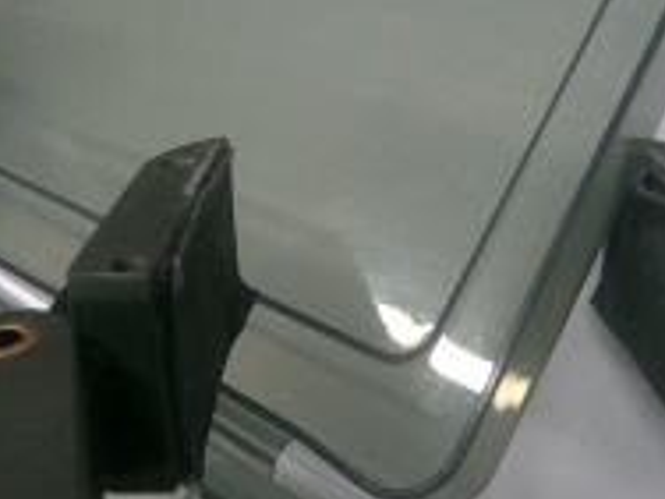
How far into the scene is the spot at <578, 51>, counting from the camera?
12.2cm
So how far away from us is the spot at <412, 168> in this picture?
12.8cm
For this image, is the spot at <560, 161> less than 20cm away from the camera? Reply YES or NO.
YES
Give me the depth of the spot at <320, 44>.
15.1cm
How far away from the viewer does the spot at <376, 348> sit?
11.7cm
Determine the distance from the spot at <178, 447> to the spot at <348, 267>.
5.7cm
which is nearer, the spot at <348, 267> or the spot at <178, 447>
the spot at <178, 447>
